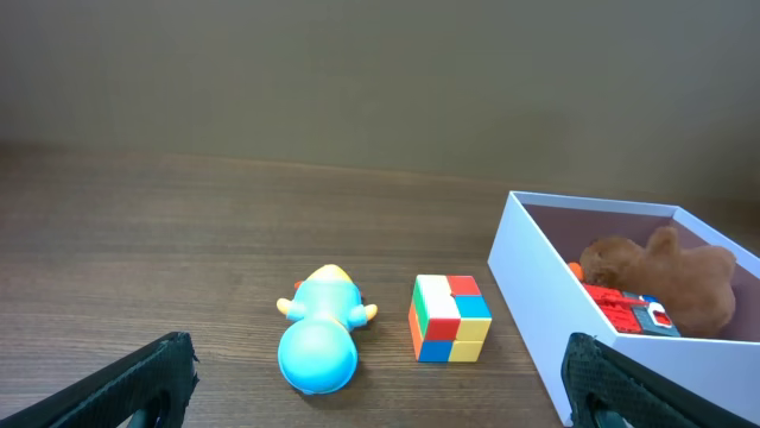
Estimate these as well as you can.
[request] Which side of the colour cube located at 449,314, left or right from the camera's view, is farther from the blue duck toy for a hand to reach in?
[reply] Right
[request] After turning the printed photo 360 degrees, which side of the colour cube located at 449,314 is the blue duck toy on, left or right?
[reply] Left
